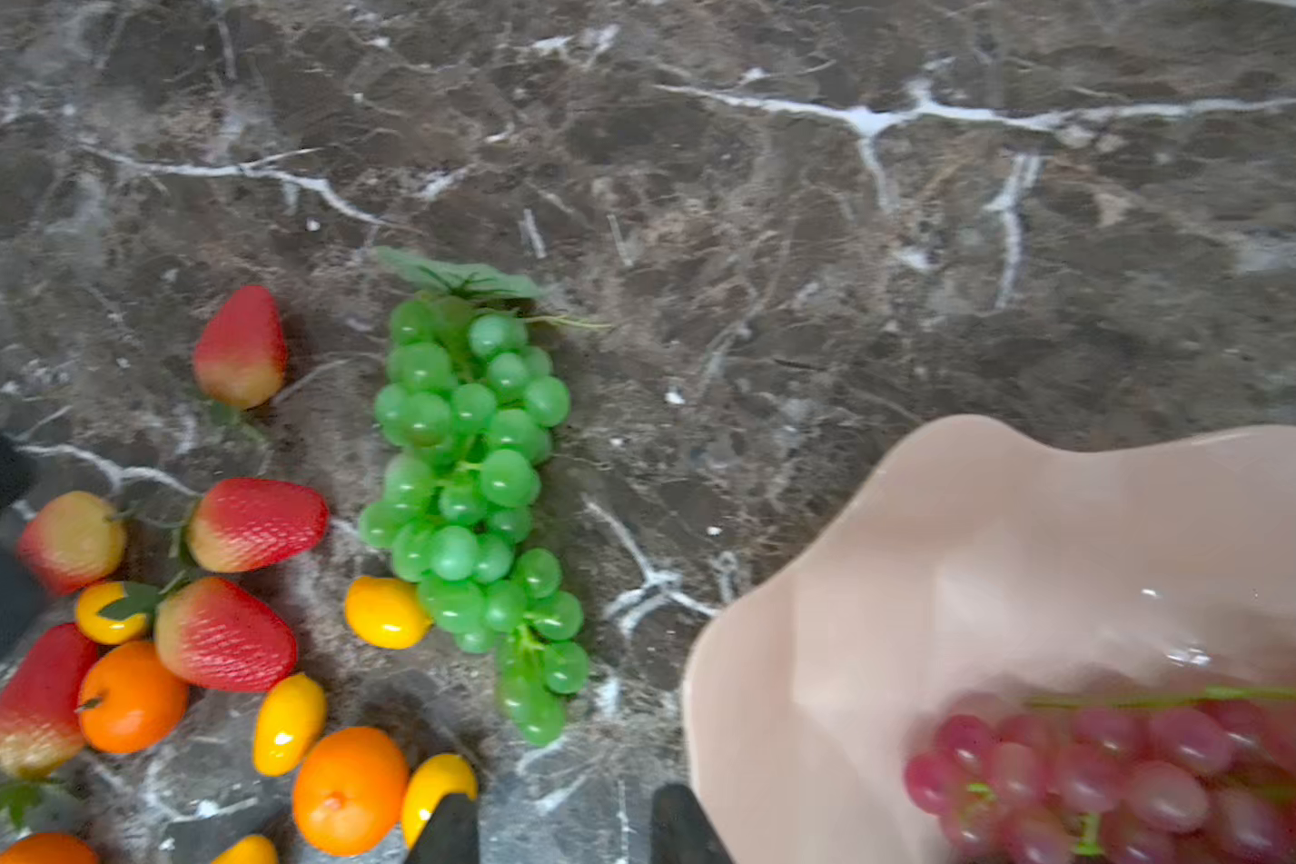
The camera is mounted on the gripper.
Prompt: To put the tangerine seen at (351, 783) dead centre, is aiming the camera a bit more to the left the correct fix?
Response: yes

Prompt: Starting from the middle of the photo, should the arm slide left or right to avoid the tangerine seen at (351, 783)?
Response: right

